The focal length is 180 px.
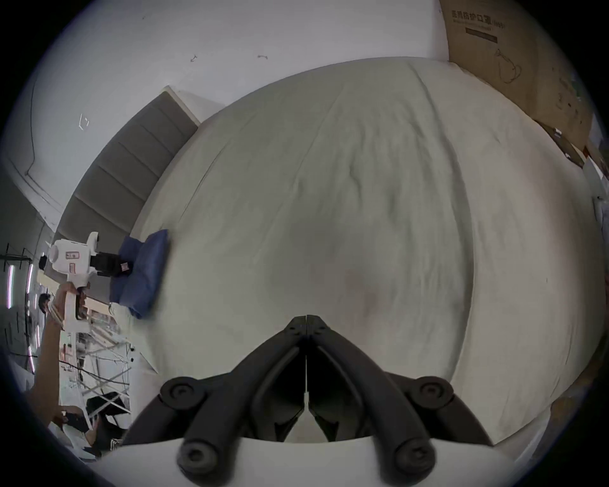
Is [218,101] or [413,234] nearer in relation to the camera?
[413,234]

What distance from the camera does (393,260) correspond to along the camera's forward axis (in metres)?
0.15

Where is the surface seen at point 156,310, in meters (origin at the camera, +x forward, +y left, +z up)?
(0.261, 0.291, -0.132)

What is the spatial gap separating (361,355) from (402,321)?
0.09 metres

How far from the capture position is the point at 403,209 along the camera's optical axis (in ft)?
0.56

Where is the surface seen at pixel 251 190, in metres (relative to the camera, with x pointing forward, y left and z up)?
(0.276, 0.085, 0.087)

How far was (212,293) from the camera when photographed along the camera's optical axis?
220 mm

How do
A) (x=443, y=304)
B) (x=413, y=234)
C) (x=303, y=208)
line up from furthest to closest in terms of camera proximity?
(x=303, y=208) → (x=413, y=234) → (x=443, y=304)

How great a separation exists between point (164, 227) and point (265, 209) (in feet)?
1.12

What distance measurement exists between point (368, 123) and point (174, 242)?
437 millimetres

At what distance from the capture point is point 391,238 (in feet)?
0.54

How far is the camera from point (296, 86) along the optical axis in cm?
49.3

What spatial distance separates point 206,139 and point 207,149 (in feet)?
0.43

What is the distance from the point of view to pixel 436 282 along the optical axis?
13.1cm

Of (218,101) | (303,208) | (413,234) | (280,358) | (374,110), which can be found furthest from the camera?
(218,101)

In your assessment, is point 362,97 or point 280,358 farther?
point 362,97

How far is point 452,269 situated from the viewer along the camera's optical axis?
12.9cm

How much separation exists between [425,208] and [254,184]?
25.1 cm

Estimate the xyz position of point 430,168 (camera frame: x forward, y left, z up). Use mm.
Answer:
(176, -157, 93)

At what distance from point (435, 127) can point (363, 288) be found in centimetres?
28.3

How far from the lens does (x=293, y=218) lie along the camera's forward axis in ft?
0.72

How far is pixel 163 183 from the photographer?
58.2 cm

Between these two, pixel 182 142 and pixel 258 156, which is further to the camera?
pixel 182 142
